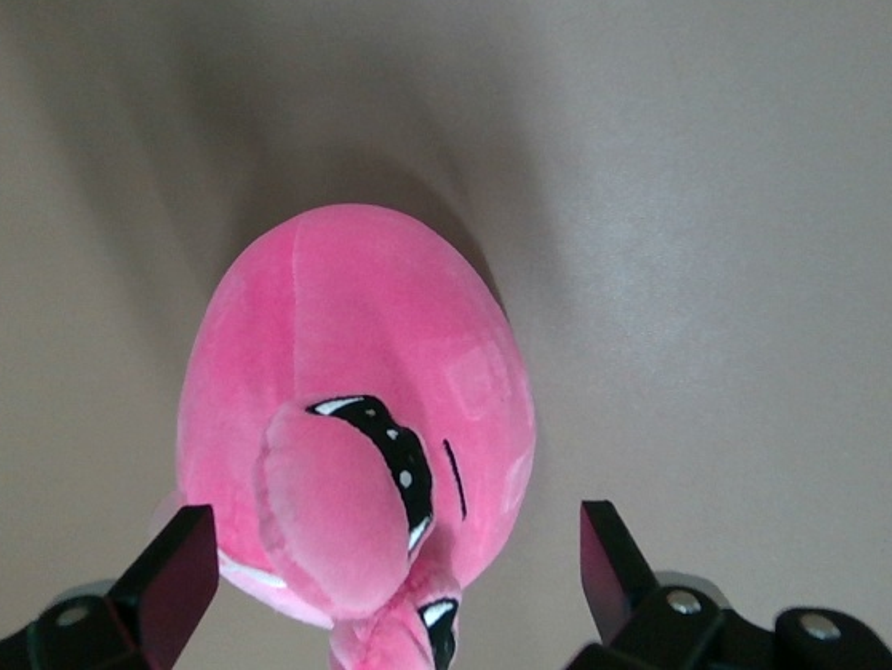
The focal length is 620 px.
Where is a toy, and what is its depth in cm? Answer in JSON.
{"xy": [357, 426], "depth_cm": 17.0}
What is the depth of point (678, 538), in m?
0.341
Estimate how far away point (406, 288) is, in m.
0.236
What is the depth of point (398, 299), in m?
0.230
